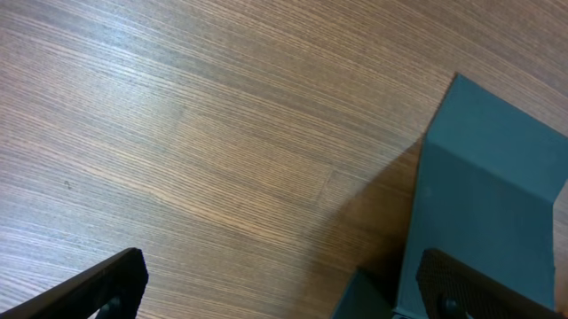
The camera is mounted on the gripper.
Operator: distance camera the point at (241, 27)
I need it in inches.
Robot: Estimated at 10.8 in.
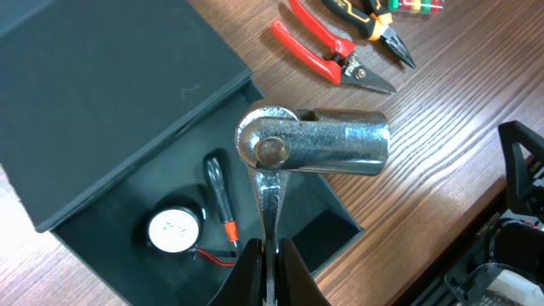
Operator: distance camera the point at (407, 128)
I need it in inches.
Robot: Estimated at 13.9 in.
